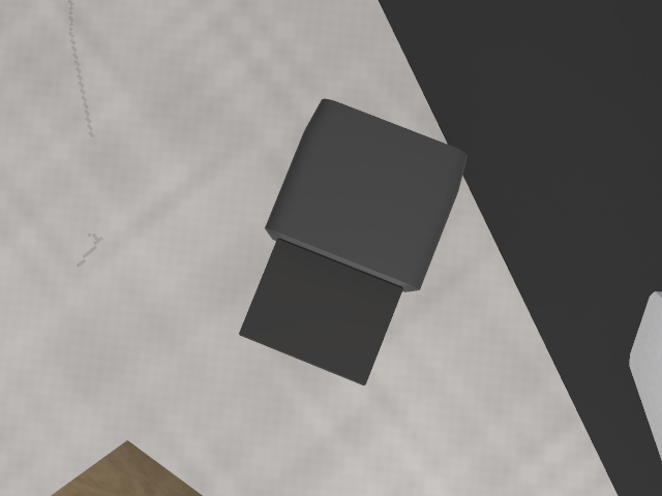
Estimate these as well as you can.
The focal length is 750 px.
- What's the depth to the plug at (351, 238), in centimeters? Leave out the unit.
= 12.1
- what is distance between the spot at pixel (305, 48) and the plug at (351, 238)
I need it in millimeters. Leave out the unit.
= 42
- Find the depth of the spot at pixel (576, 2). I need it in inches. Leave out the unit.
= 5.6
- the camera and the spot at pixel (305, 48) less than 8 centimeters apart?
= No
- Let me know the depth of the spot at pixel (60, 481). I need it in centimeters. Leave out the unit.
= 13.4
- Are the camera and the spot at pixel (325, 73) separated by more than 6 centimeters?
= Yes
